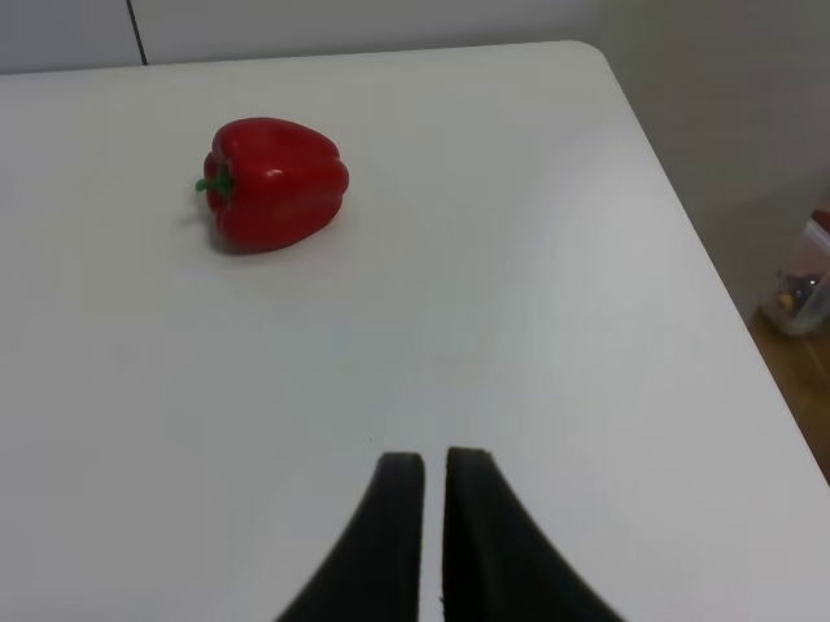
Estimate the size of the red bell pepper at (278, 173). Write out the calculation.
Real span ≈ 9.0 cm
Endpoints: (211, 209), (334, 145)
Apparent span = √((334 − 211)² + (209 − 145)²) = 139 px
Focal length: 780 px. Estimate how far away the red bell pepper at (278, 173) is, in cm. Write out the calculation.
Distance = focal length × real span / apparent span = 780 × 9.0 / 139 = 50.5 cm
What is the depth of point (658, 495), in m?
0.416
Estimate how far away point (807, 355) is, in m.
1.397
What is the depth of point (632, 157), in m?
0.598
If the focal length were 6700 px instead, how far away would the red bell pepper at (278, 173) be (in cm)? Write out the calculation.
Distance = focal length × real span / apparent span = 6700 × 9.0 / 139 = 433.8 cm
